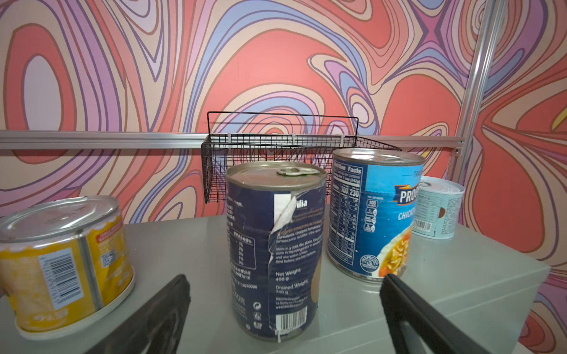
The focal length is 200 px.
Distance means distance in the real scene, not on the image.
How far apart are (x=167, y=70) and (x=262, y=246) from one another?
17.74 inches

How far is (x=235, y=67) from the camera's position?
454 mm

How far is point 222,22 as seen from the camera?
1.406ft

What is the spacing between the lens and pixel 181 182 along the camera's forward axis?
1.557 ft

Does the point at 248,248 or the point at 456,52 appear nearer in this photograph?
the point at 248,248

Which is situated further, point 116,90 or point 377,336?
point 116,90

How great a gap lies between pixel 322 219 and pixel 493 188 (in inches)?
29.34

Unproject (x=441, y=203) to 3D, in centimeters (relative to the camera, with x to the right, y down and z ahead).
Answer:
(20.2, 3.6, 25.6)

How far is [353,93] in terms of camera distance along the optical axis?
0.545 m

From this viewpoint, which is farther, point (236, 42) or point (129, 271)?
point (236, 42)

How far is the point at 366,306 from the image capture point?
0.169m

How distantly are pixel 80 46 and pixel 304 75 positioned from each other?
45.2 centimetres

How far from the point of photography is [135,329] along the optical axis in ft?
0.218

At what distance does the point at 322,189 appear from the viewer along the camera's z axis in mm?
130

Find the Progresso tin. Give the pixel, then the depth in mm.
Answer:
(374,214), 178 mm

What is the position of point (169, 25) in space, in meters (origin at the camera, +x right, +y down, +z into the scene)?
(-0.236, -0.283, 0.403)

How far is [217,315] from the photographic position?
0.514 feet

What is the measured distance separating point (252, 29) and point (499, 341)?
0.627m

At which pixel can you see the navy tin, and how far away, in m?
(273, 245), 0.121 m
